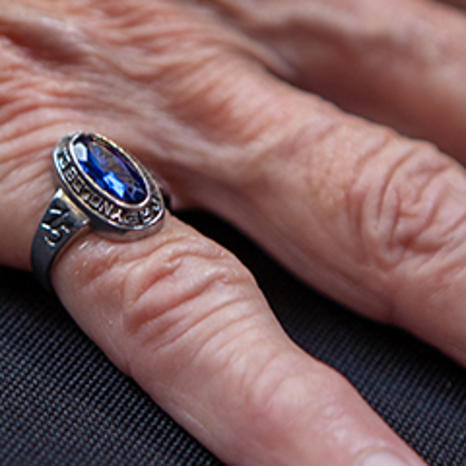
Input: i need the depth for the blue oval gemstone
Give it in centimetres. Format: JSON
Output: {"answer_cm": 14.3}
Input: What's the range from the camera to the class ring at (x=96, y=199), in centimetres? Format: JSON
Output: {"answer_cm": 14.1}
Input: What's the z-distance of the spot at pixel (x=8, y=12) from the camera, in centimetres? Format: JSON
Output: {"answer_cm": 15.5}
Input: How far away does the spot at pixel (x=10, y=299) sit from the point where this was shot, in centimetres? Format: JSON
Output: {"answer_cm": 14.7}
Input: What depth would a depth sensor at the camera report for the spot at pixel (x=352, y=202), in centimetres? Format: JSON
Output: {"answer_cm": 14.9}
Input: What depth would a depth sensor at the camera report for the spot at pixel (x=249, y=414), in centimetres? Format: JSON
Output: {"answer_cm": 13.0}
